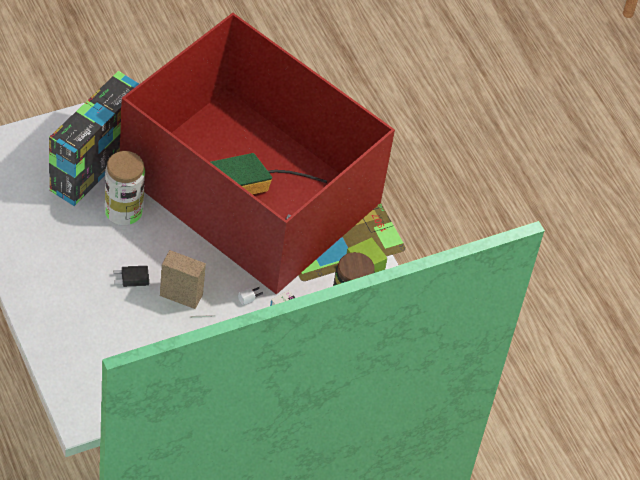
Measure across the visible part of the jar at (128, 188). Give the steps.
Real size: about 6.9 cm
Edge pixels: (105, 188), (143, 188)
Size in the image = 143 - 105 = 38 px
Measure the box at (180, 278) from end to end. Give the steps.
Real size: about 8.1 cm
Edge pixels: (161, 271), (203, 287)
Size in the image = sqrt((203 - 161)^2 + (287 - 271)^2) = 45 px
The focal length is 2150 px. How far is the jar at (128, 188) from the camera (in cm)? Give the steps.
Depth = focal length * real size / size in the image = 2150 * 6.9 / 38 = 390.4 cm
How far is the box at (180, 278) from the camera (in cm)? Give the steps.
Depth = focal length * real size / size in the image = 2150 * 8.1 / 45 = 387.0 cm
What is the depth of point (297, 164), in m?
4.12
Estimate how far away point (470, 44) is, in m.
5.34
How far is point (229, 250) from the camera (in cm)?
395.8
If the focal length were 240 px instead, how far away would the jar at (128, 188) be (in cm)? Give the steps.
Depth = focal length * real size / size in the image = 240 * 6.9 / 38 = 43.6 cm
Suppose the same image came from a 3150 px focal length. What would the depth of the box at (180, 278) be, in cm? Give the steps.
Depth = focal length * real size / size in the image = 3150 * 8.1 / 45 = 567.0 cm
